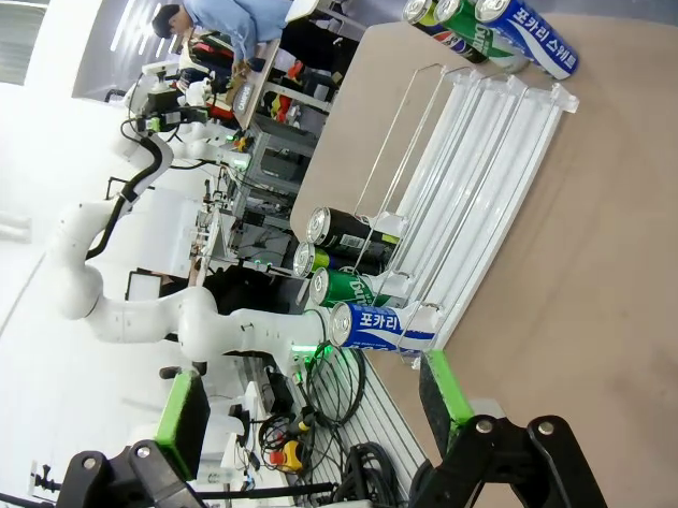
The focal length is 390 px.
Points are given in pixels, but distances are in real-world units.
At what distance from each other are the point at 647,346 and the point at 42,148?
14.861 ft

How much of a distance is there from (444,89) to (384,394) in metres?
0.612

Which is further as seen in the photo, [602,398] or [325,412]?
[325,412]

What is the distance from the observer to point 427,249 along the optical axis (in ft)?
1.770

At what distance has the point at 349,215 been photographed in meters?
0.560

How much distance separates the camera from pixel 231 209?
108.63 inches

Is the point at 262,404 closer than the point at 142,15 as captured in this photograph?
Yes

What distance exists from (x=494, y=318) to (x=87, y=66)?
14.783ft

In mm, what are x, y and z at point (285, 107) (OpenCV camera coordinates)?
(-564, -1535, 3889)

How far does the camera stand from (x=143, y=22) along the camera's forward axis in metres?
4.633

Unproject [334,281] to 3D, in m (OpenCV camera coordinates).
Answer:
(-0.005, 0.036, 0.499)

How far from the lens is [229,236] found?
126.46 inches

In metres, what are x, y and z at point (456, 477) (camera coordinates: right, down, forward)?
(0.027, 0.051, 0.077)

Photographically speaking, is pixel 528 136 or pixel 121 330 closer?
pixel 528 136

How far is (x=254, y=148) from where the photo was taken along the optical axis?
240.7cm

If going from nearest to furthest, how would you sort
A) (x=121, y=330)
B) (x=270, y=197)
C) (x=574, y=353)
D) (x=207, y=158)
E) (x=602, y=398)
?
(x=602, y=398) < (x=574, y=353) < (x=121, y=330) < (x=207, y=158) < (x=270, y=197)

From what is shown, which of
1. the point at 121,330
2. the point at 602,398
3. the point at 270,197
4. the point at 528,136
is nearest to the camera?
the point at 602,398

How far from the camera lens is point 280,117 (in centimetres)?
391.3

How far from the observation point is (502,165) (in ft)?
1.466

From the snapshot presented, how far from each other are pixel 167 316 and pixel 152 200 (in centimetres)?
192.9

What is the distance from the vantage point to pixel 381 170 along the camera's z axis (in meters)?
0.711

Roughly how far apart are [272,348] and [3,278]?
3.566 meters

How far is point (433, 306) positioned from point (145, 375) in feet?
10.819
